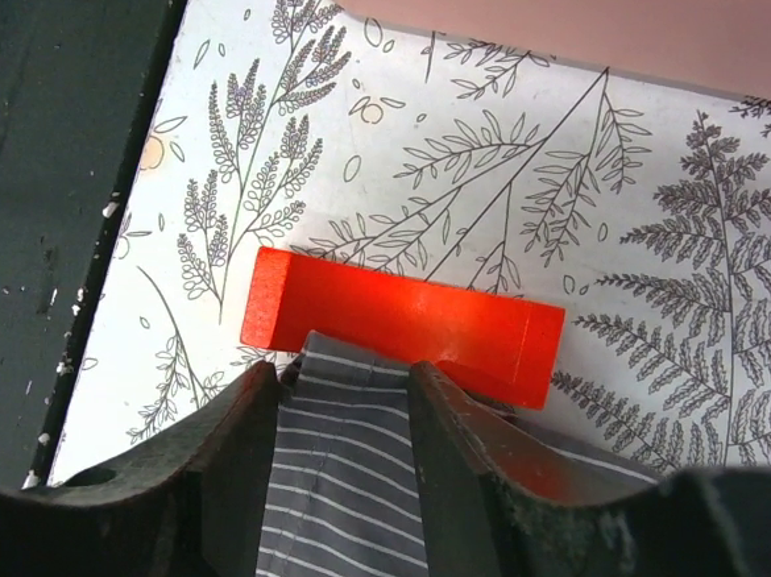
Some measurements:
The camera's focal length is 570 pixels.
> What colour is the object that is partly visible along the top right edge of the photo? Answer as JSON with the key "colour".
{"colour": "pink"}
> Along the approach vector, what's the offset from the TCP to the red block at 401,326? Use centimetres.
0.9
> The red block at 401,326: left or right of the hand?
right
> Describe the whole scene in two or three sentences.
A bright red-orange block lies on a pale surface printed with plant drawings, and a striped grey cloth is between the dark gripper fingers in front of it. A pink object shows along the top edge, and a dark, paint-flecked surface runs down the left side.
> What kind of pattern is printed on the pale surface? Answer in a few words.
Line drawings of leafy plants
